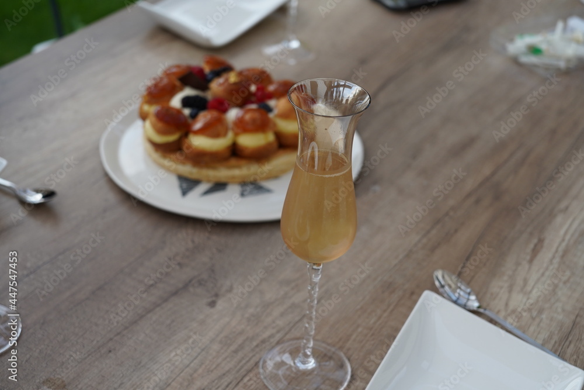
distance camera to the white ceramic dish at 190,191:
37.9 inches
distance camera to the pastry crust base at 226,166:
38.4 inches
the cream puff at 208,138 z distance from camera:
37.7 inches
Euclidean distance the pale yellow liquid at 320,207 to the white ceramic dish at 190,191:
10.4 inches
